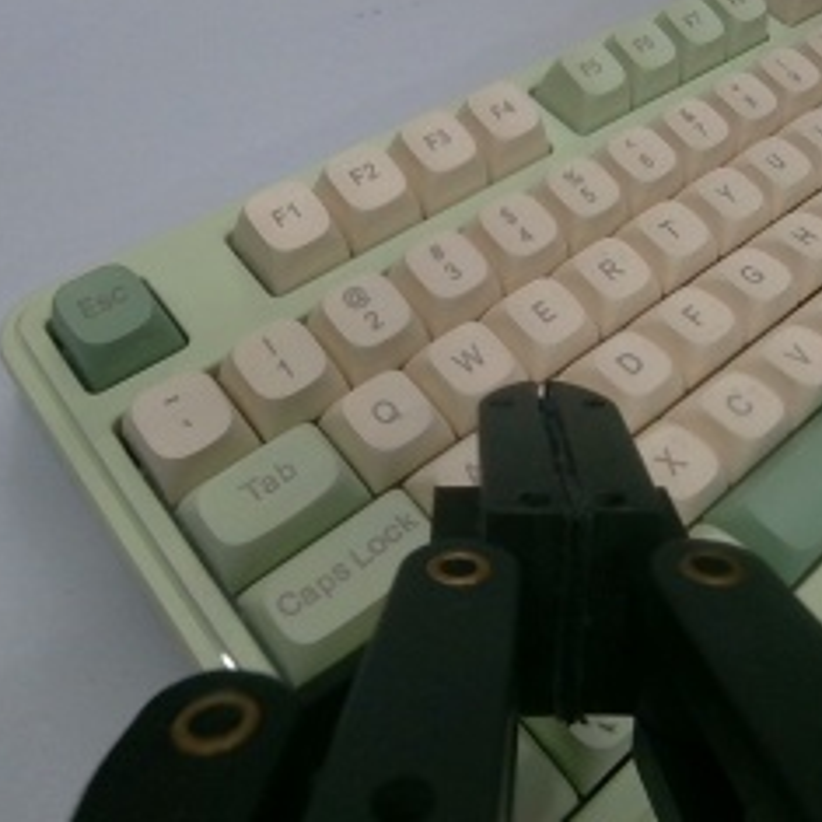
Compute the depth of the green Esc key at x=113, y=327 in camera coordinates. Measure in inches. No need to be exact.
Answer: 5 inches, roughly.
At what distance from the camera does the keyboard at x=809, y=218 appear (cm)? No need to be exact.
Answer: The keyboard at x=809, y=218 sits about 17 centimeters away.
